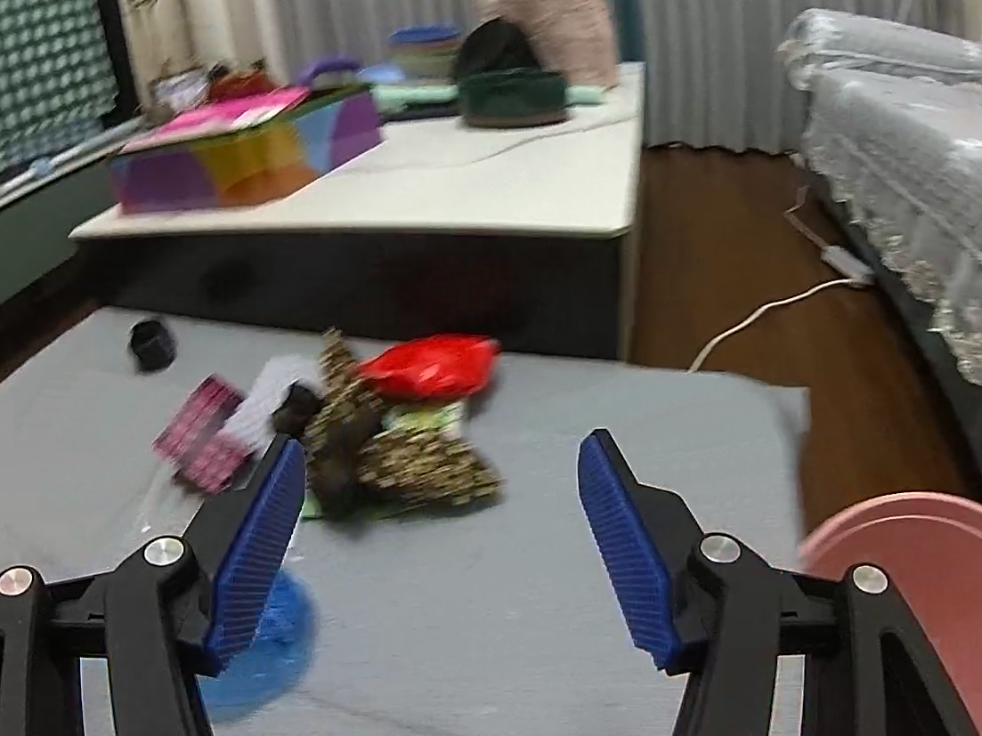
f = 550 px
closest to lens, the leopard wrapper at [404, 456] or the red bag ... leopard wrapper
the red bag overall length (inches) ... 3.6
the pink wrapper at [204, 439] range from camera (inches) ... 12.3
